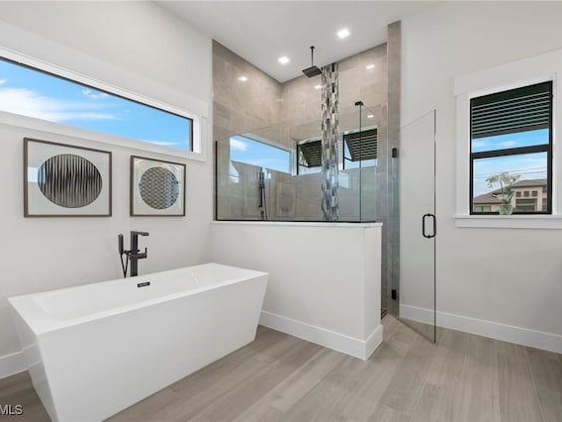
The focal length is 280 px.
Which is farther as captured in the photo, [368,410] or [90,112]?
[90,112]

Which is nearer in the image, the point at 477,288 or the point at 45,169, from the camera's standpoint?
the point at 45,169

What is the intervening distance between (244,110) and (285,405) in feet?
11.6

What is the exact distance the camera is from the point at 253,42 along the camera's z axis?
3.61 metres

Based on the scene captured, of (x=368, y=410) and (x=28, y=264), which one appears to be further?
(x=28, y=264)

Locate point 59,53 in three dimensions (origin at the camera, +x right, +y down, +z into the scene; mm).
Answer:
(-1759, -1248, 2191)

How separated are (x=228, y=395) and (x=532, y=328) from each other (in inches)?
102

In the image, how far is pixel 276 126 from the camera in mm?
3449

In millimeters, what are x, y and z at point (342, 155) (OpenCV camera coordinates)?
(617, -562, 2870)

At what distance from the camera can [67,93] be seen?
232cm

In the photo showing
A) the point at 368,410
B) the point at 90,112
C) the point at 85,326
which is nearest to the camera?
the point at 85,326

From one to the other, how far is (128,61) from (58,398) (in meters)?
2.71

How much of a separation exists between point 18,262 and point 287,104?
3.89 m

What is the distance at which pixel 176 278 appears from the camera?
262 centimetres

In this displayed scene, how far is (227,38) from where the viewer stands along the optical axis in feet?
11.5

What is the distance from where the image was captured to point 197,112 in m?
3.28

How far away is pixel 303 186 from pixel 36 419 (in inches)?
103

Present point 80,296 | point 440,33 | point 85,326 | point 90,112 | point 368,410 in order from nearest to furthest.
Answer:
point 85,326, point 368,410, point 80,296, point 90,112, point 440,33

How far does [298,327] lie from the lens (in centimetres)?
264

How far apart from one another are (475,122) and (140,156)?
10.8 feet

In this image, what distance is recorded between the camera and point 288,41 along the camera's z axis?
3.58 meters

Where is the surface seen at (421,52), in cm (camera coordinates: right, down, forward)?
(149, -169, 307)

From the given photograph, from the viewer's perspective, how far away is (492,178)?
2779mm
